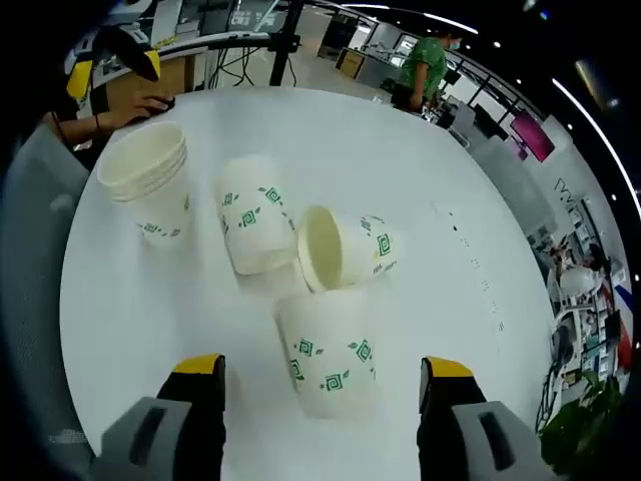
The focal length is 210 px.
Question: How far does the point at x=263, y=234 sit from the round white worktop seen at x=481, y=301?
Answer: 33.3 centimeters

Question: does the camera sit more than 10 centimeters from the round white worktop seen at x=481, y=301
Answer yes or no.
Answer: yes

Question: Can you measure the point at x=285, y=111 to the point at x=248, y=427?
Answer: 47.7 centimeters

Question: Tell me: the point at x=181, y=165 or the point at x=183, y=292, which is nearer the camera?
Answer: the point at x=181, y=165

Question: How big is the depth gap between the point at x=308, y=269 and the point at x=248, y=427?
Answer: 7.7 centimeters

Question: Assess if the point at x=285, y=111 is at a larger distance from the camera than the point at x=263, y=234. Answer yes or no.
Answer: yes

